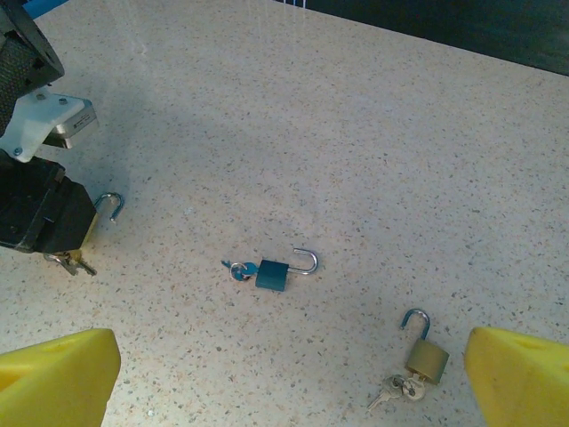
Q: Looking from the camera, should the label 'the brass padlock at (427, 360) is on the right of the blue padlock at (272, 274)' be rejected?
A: no
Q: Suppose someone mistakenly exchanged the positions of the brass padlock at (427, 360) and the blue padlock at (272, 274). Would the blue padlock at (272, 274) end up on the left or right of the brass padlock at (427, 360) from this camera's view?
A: right
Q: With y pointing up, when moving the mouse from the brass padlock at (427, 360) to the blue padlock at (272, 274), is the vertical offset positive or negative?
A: positive
